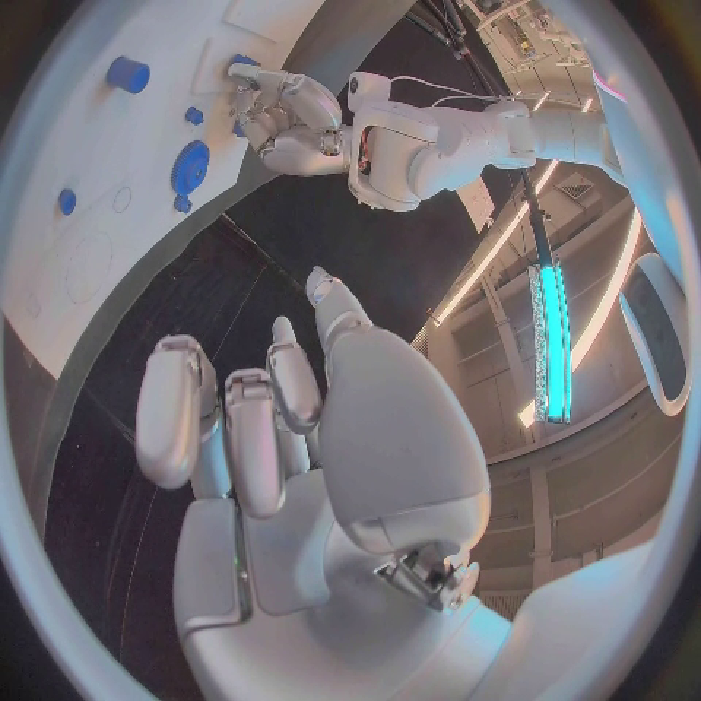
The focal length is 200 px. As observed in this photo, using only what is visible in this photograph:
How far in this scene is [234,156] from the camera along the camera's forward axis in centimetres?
24.5

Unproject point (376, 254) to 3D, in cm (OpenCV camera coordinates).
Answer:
(17.2, -41.6, 101.7)

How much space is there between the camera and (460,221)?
985 millimetres

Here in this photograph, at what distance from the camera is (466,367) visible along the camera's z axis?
8.959ft

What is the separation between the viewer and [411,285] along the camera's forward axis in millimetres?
1117

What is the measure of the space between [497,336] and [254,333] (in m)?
3.012

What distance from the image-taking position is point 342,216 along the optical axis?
0.912 meters

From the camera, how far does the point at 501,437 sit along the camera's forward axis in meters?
2.095

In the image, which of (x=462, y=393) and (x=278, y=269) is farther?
(x=462, y=393)

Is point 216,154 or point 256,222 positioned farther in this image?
point 256,222

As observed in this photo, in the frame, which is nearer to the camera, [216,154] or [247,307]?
[216,154]

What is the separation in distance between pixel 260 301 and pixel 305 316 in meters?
0.253

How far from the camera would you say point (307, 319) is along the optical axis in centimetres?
103.5

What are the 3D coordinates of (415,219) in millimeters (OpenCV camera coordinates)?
(395, -581, 966)

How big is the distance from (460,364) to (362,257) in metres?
2.553

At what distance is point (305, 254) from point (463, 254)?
96.8 cm

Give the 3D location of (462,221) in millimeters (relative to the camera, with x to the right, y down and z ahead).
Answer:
(719, -633, 984)

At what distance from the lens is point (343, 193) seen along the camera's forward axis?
2.831 feet

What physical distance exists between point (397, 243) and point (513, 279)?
276.5 centimetres

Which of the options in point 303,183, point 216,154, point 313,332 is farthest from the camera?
point 313,332

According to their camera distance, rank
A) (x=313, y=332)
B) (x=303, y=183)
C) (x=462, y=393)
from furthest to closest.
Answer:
(x=462, y=393) > (x=313, y=332) > (x=303, y=183)

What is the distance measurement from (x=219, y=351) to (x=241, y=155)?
2.064 feet

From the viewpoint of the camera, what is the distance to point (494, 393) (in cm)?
233.4
